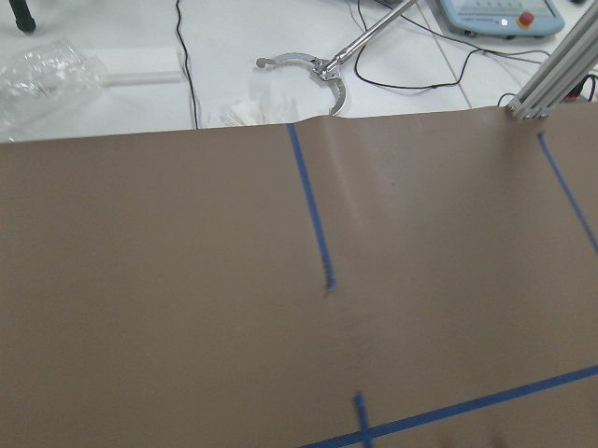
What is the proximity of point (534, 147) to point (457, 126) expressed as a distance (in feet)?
0.424

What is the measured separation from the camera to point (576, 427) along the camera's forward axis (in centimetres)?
48.6

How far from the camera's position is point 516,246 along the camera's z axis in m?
0.584

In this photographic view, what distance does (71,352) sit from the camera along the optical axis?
421 mm

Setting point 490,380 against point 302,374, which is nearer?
point 302,374

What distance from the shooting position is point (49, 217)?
0.477 meters

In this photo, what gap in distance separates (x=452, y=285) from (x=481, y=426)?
0.159 meters

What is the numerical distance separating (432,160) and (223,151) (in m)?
0.294

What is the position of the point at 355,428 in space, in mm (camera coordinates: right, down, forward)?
(57, 205, 440)

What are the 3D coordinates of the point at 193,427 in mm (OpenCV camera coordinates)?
(-100, 191, 412)

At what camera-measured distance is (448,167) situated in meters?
0.623

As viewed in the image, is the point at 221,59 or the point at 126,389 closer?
the point at 126,389

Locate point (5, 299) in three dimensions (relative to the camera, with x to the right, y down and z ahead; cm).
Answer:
(-29.3, 7.2, 43.0)

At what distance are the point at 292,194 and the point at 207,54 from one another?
0.381 m

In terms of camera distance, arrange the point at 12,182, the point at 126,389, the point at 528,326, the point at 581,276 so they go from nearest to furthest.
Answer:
the point at 126,389 → the point at 12,182 → the point at 528,326 → the point at 581,276

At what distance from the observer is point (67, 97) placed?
2.154ft

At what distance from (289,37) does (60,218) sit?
1.834 feet

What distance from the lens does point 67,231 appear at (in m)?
0.474

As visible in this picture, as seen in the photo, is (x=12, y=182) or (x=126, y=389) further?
(x=12, y=182)

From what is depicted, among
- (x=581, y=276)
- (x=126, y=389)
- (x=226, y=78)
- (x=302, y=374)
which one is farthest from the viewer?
(x=226, y=78)

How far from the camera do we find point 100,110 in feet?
2.212

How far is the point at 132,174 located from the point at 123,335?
193 millimetres

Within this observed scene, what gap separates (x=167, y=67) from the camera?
74.2 centimetres
